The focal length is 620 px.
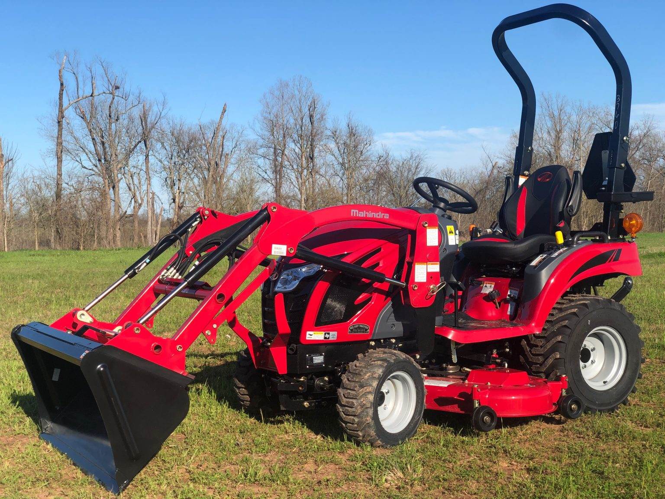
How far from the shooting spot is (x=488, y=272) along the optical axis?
5367 millimetres

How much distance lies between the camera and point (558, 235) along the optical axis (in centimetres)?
501

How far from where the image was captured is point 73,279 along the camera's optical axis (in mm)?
14422

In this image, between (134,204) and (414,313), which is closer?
(414,313)

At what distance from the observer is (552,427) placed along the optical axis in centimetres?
456

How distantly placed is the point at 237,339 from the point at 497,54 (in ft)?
14.9

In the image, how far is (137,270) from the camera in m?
4.25

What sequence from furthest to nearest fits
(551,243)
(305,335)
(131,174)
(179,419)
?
(131,174) → (551,243) → (305,335) → (179,419)

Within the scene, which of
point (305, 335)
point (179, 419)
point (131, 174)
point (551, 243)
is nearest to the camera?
point (179, 419)

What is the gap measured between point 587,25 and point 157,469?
15.0 ft

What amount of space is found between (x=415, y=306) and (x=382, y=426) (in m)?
0.87

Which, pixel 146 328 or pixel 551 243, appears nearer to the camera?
pixel 146 328

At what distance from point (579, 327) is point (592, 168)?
1552 millimetres

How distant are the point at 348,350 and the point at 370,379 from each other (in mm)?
414

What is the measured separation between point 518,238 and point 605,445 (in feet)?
6.89

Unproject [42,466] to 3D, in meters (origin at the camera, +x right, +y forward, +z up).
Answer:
(-1.81, 3.84, -1.35)

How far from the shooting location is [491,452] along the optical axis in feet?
13.3

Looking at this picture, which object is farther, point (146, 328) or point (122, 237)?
point (122, 237)

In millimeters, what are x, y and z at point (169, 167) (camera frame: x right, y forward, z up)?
(-10098, 38219, 5096)

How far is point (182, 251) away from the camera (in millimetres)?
4180

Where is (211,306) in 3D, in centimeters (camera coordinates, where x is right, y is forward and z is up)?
(-73, 368, -34)

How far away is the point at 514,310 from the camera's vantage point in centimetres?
502

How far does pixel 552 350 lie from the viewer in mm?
4676
